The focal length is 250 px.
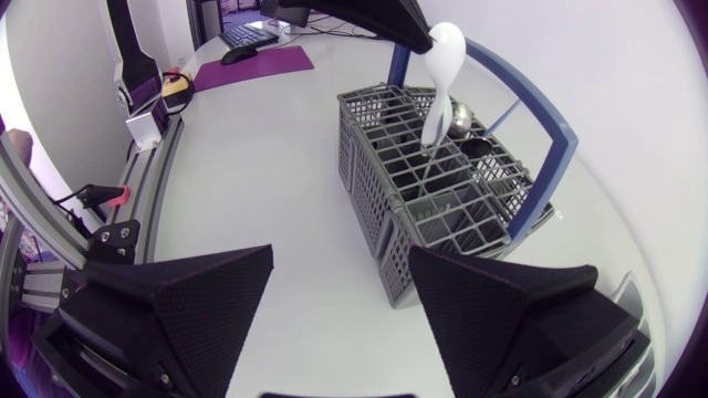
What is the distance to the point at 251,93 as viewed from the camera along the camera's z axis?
526mm

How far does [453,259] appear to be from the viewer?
0.074m

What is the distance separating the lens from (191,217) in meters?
0.296

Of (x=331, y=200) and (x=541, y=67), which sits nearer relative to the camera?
(x=331, y=200)

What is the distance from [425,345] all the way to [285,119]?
1.366ft

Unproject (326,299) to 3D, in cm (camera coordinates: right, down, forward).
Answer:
(-1.7, 11.5, 23.8)

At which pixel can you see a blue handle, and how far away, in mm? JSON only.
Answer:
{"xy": [553, 144], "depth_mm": 101}

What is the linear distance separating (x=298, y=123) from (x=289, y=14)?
693mm

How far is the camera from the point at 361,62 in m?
0.663

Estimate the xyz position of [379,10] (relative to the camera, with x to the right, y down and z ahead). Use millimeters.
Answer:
(17, -82, 95)

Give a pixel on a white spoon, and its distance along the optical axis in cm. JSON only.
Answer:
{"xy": [440, 83], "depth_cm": 13.2}

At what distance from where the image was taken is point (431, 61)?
0.407 ft

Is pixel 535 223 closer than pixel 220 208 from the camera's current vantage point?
Yes

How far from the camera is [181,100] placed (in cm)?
49.8

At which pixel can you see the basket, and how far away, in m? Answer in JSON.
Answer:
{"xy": [443, 221], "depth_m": 0.158}

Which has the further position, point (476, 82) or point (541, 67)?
point (476, 82)

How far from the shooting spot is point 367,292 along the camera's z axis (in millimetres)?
244

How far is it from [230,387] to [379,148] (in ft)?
0.886

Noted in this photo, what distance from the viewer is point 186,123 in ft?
1.472

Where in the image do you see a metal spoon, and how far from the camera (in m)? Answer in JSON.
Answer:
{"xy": [459, 114], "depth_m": 0.218}

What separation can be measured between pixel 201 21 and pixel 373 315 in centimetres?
482.2
